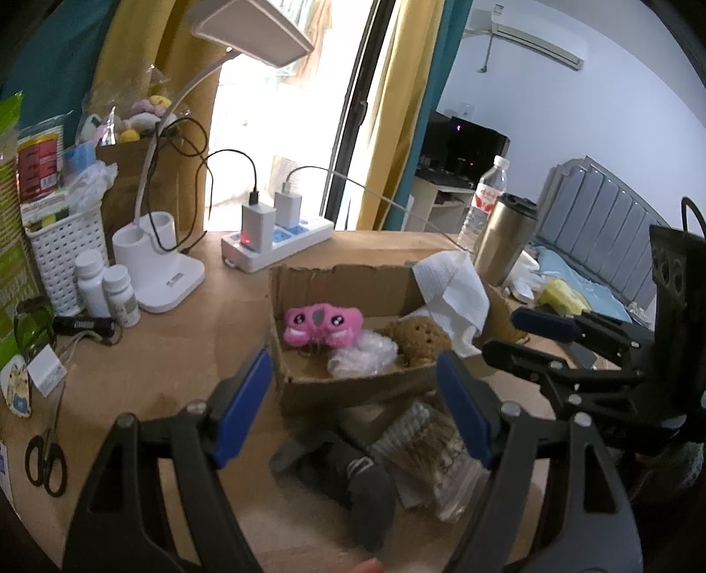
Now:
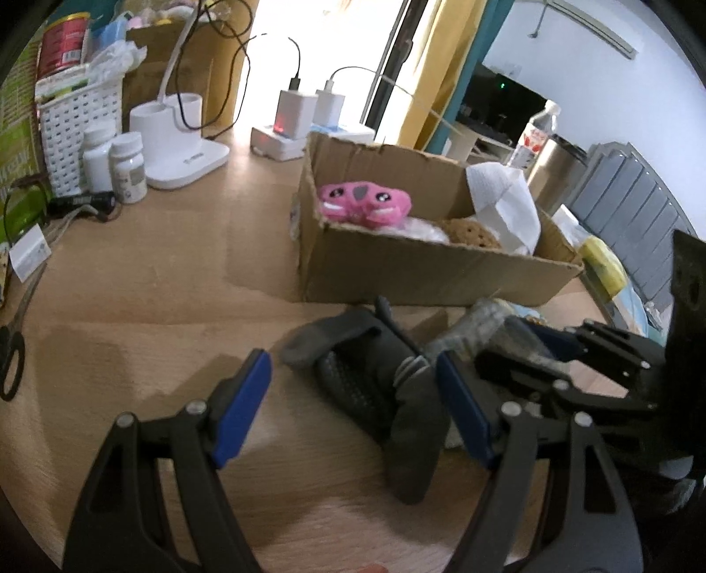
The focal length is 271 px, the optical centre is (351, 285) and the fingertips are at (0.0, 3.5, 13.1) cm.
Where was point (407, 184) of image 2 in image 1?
[359, 295]
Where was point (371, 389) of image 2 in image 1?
[335, 479]
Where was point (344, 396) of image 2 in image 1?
[317, 485]
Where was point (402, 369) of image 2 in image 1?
[350, 467]
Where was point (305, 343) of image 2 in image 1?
[284, 455]
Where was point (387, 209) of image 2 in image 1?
[341, 332]
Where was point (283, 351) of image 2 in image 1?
[270, 462]
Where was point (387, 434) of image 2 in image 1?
[350, 508]
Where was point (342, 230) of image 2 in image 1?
[301, 383]
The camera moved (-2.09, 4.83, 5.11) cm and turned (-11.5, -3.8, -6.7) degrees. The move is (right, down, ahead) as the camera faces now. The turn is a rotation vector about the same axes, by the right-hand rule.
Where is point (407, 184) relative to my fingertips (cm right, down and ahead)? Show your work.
Same point in image 1: (359, 295)
Lens distortion: too large to triangulate
Depth by eye ≈ 24.0 cm
Right of the camera ≈ 5.3 cm
Down from the camera ≈ -9.6 cm
From the fingertips = (right, down, depth) − fingertips = (5.3, -9.6, 24.0) − (0.0, 3.5, 13.1) = (5.3, -13.1, 10.9) cm
Between the fingers? no
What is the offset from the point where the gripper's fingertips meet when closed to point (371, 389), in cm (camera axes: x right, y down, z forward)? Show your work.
Same point in image 1: (335, 479)
Lens distortion: too large to triangulate
Depth by eye ≈ 12.0 cm
Right of the camera ≈ 0.9 cm
Down from the camera ≈ 4.9 cm
From the fingertips = (right, down, depth) − fingertips = (0.9, 4.9, 12.0) − (0.0, 3.5, 13.1) = (0.9, 1.4, -1.1) cm
Between the fingers? maybe
